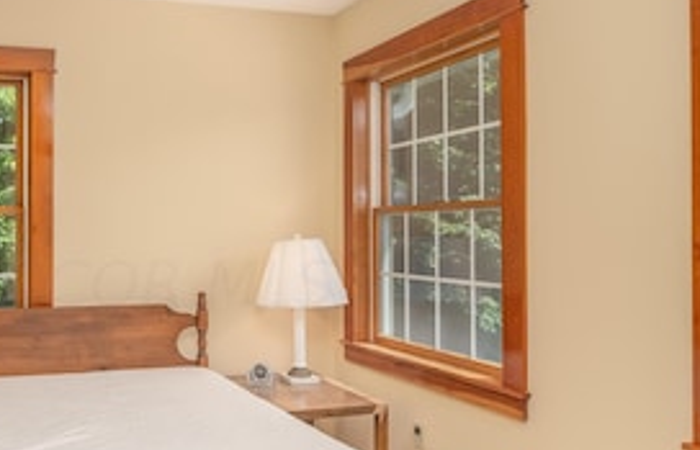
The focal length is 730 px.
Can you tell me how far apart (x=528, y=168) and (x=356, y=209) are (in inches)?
48.4

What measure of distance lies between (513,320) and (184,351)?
5.57 ft

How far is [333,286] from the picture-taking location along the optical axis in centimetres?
357

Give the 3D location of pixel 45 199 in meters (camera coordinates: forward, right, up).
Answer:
(3.38, -1.50, 0.13)

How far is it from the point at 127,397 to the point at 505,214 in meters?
1.62

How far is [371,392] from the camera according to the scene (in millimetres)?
3792

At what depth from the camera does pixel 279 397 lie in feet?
10.8

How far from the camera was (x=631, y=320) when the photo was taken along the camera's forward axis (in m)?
2.53

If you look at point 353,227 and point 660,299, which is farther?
point 353,227

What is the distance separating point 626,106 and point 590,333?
0.73 meters

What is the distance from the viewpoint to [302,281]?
3518 mm

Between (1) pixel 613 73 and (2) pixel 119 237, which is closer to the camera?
(1) pixel 613 73

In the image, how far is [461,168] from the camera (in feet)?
11.3

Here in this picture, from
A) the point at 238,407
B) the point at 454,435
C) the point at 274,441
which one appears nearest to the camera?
the point at 274,441

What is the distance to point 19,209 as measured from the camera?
11.3 feet

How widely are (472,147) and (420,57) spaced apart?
1.72 feet

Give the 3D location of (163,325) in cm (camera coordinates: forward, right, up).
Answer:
(353, -94, -50)

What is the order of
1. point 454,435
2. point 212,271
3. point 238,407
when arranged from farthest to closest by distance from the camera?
point 212,271, point 454,435, point 238,407

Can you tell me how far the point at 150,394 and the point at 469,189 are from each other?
162cm

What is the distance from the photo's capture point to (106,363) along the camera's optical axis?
3345 millimetres

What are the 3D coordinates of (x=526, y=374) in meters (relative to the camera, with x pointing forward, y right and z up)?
(2.88, 0.61, -0.56)

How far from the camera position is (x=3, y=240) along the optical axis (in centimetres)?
339

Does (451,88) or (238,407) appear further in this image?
(451,88)
